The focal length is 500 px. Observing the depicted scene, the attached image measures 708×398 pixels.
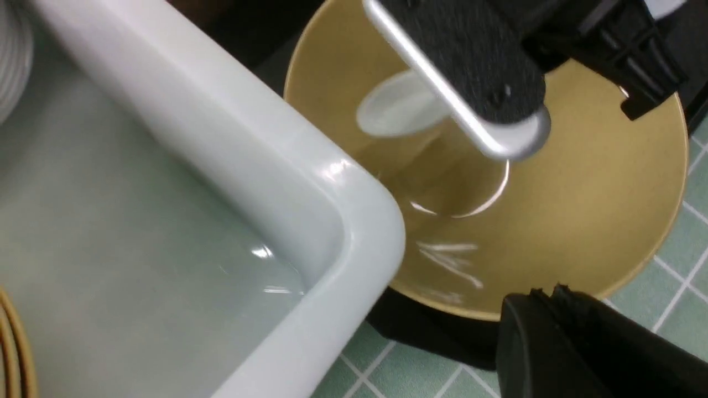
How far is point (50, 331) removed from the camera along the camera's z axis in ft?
1.009

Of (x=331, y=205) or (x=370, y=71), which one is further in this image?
(x=370, y=71)

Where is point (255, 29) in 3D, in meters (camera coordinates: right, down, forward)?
(-0.077, -0.134, 0.382)

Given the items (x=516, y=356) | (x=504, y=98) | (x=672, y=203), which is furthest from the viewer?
(x=672, y=203)

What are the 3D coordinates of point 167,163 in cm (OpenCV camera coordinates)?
(-13.1, -2.9, 34.8)

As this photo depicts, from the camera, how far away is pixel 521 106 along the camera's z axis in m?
0.147

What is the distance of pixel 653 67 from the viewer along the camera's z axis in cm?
14.5

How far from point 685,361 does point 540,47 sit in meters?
0.103

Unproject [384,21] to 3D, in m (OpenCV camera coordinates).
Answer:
(0.009, -0.057, 0.155)

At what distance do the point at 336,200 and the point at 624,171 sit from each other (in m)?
0.176

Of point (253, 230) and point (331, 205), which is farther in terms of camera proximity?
point (253, 230)

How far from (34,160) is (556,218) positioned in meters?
0.343

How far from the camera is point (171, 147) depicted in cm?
33.1

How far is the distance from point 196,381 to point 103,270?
9.4cm

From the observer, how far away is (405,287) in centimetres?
24.2

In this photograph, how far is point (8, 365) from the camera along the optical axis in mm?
208

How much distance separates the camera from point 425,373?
30.8 centimetres

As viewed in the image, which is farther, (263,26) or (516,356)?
(263,26)

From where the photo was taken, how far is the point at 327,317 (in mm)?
178

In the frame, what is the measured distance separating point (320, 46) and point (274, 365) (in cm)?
18.6

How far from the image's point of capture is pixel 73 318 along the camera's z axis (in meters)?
0.311

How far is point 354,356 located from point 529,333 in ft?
0.738

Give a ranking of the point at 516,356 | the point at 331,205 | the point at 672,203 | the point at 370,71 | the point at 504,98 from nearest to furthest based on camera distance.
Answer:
the point at 516,356
the point at 504,98
the point at 331,205
the point at 672,203
the point at 370,71
